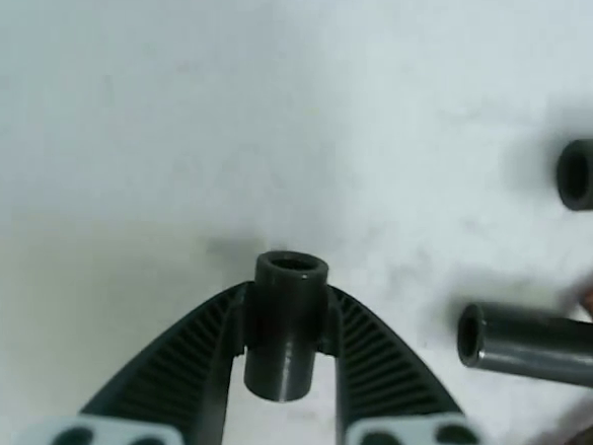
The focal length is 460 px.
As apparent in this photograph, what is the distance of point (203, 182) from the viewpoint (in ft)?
0.41

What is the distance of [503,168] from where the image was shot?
121 mm

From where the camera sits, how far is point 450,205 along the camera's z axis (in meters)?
0.12

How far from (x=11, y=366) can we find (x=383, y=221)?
12.5 centimetres

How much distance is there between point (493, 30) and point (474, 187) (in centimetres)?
3.9

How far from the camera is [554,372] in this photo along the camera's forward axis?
121 millimetres

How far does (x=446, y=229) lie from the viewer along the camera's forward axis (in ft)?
0.41

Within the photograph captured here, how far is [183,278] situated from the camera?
135mm

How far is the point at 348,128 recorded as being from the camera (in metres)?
0.12

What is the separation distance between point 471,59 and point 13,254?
5.42 inches

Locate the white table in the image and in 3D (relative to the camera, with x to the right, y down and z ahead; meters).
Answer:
(115, 130), at (-0.049, -0.025, 0.123)

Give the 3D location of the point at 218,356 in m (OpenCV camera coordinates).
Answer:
(-0.017, 0.029, 0.099)

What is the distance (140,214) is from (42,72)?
0.04 m

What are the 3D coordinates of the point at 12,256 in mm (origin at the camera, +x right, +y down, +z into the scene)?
(-84, 10, 135)

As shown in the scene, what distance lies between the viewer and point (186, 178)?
12.6 centimetres
